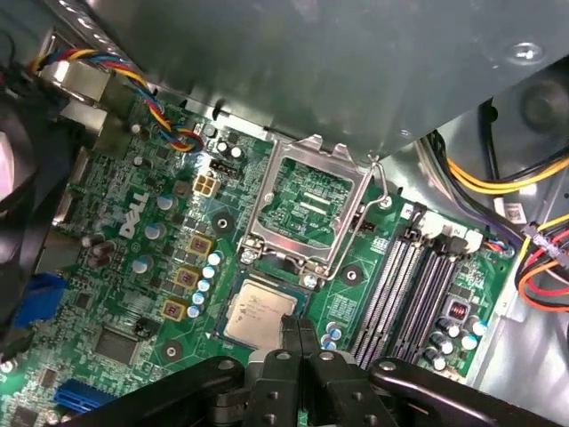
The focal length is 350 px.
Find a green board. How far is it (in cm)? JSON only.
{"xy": [123, 295], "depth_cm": 19.0}
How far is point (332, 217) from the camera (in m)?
0.190
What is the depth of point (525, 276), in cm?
16.6
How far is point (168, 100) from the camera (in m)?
0.197
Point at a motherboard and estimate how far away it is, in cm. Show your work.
Position in the image: (190, 249)
Edge pixels: (43, 268), (465, 223)
Span in pixels = sqrt((465 - 43)**2 + (268 - 223)**2) = 424 px
Physical span ~ 21.2 cm
Distance from the camera = focal length * physical span / span in pixels = 350 * 21.2 / 424 = 17.5 cm
